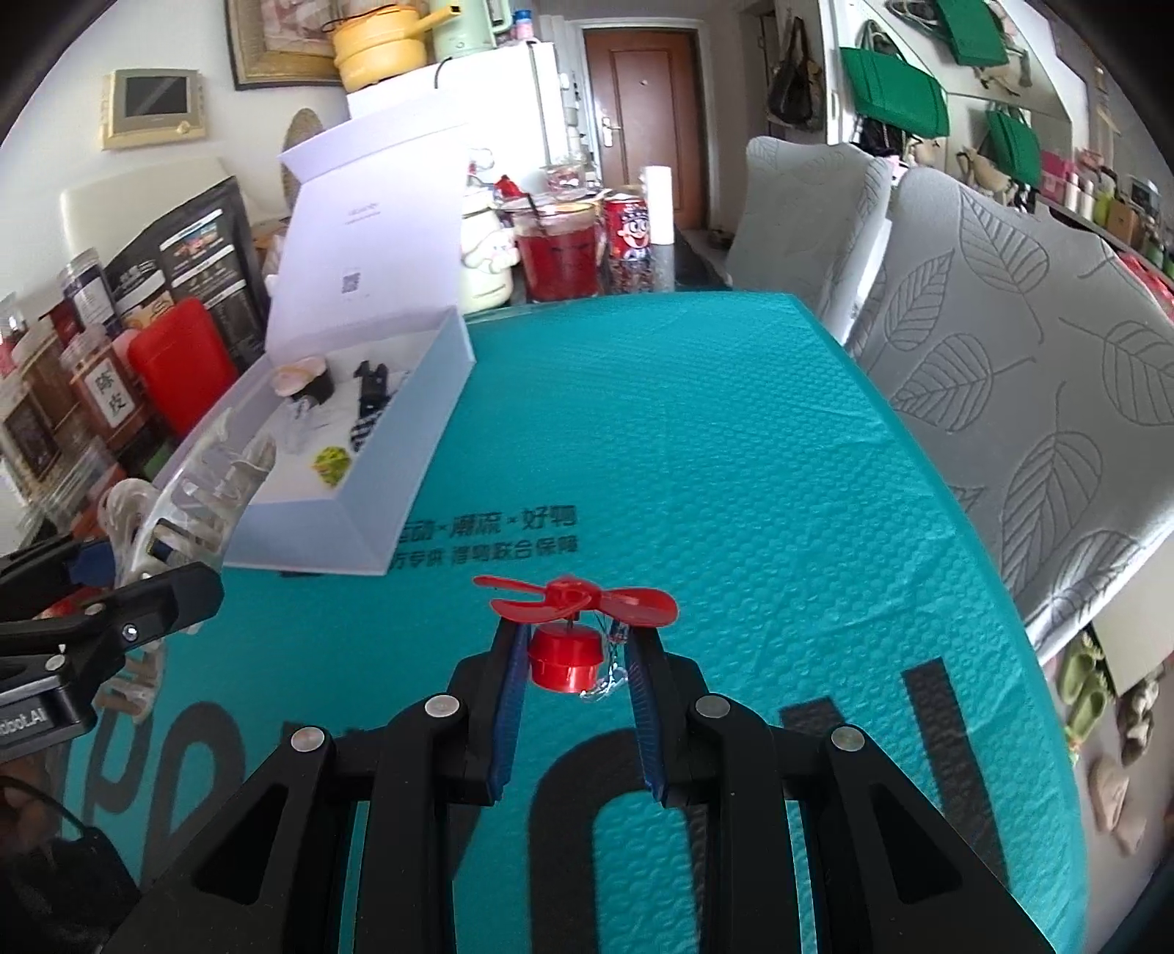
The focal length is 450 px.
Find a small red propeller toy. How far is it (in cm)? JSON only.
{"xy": [569, 654], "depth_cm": 10.8}
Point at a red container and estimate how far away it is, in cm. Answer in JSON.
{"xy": [625, 213], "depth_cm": 51.5}
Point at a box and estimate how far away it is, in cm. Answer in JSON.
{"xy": [373, 243], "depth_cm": 34.3}
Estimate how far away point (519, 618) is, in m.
0.11
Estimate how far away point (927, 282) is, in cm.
31.4
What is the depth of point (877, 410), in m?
0.26
